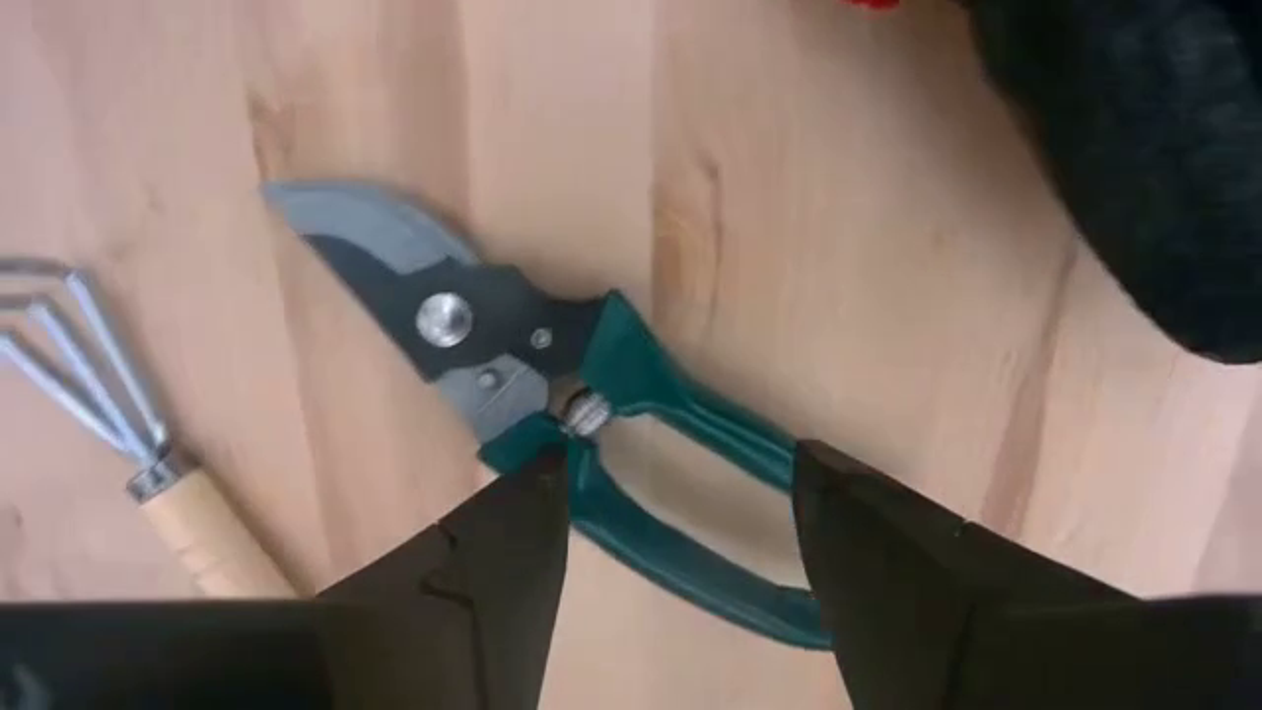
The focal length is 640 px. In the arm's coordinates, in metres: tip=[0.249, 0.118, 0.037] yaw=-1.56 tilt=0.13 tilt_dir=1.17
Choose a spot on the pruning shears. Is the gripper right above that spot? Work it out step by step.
Pruning shears: pixel (574, 423)
Spot straight below the gripper: (692, 395)
Error right in the image: about -0.026 m
Error up in the image: about -0.006 m
Image right, in the arm's axes = (cos(yaw), sin(yaw)) = (cos(-1.56), sin(-1.56)) = (0.011, -1.000)
Image up, in the arm's axes = (-sin(yaw), cos(yaw)) = (1.000, 0.011)
Move = error right * image right + error up * image up = -0.026 * (0.011, -1.000) + (-0.006) * (1.000, 0.011) = (-0.006, 0.026) m
Target = tip + move = (0.249, 0.118) + (-0.006, 0.026) = (0.243, 0.144) m
Length of the move = sqrt((-0.006)^2 + 0.026^2) = 0.027 m
Lined up (within 0.02 m)? 0.027 >= 0.02, so no
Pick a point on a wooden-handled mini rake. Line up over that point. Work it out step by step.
Wooden-handled mini rake: pixel (119, 423)
Spot straight below the gripper: (692, 395)
Error right in the image: about -0.151 m
Error up in the image: about -0.016 m
Image right, in the arm's axes = (cos(yaw), sin(yaw)) = (cos(-1.56), sin(-1.56)) = (0.011, -1.000)
Image up, in the arm's axes = (-sin(yaw), cos(yaw)) = (1.000, 0.011)
Move = error right * image right + error up * image up = -0.151 * (0.011, -1.000) + (-0.016) * (1.000, 0.011) = (-0.018, 0.151) m
Target = tip + move = (0.249, 0.118) + (-0.018, 0.151) = (0.231, 0.269) m
Length of the move = sqrt((-0.018)^2 + 0.151^2) = 0.152 m
Lined up before the move (within 0.02 m)? 0.152 >= 0.02, so no
